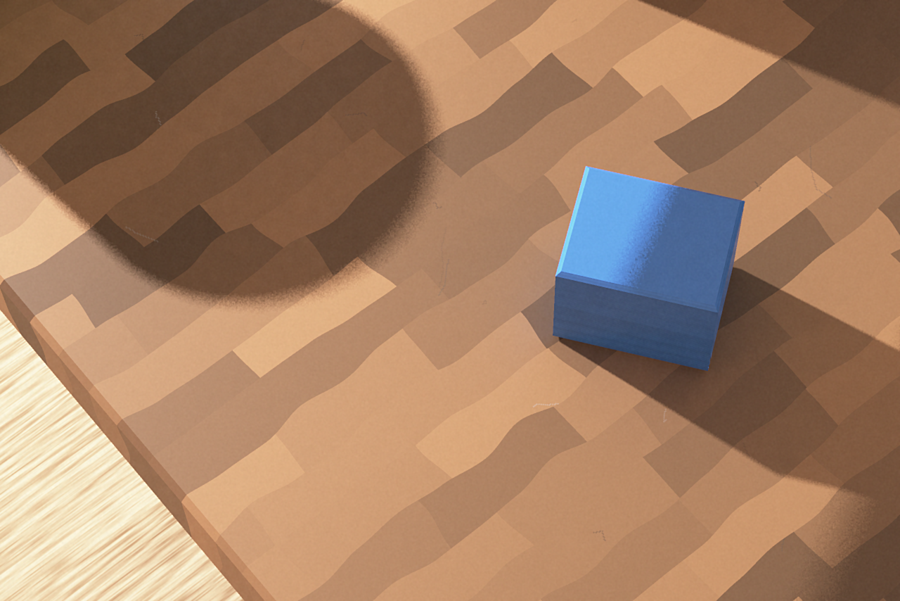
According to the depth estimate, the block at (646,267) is 643 mm from the camera.
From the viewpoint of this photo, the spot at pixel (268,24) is 724 mm away.
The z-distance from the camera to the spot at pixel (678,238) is 647 mm.
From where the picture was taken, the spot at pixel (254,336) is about 677 mm away.
